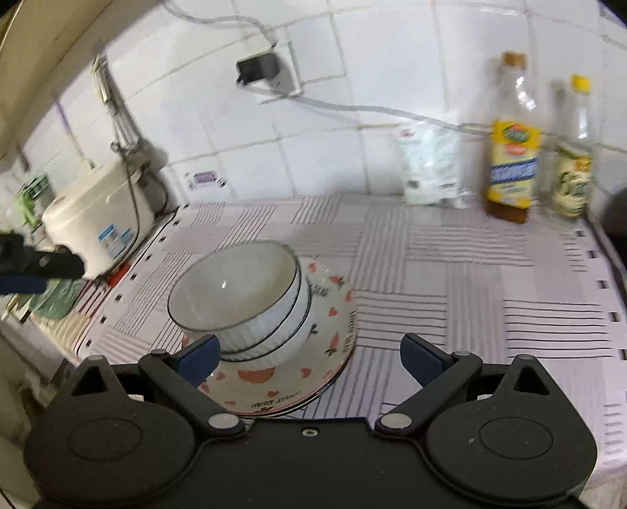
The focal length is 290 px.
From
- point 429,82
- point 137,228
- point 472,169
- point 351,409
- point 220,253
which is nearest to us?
point 351,409

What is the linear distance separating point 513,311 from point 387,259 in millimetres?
182

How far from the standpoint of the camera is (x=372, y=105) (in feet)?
1.32

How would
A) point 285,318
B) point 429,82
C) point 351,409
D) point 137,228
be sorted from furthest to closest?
point 137,228 > point 429,82 > point 351,409 > point 285,318

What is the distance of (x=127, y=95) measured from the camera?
491mm

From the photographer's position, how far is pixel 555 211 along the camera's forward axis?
0.33m

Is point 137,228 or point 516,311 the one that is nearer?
point 516,311

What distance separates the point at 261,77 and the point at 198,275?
0.30 m

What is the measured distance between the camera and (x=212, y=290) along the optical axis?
26.4 centimetres

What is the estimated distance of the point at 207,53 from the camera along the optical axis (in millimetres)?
396

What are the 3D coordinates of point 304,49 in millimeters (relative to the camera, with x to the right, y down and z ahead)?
(-6, -352, 362)

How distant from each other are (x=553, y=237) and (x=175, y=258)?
667 mm

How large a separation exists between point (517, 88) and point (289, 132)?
0.39 metres

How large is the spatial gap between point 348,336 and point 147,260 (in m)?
0.48

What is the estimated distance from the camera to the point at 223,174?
0.60 metres

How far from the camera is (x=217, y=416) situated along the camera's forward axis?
58mm

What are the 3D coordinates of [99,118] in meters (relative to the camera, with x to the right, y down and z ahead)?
(-0.562, -0.414, 0.554)

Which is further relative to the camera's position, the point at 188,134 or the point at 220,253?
the point at 188,134

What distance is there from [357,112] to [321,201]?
0.601 ft

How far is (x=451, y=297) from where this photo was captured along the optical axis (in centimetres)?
31.4

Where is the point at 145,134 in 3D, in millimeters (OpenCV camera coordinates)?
(-389, -332, 564)

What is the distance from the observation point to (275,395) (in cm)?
25.2

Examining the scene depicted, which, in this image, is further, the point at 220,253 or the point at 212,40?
the point at 212,40
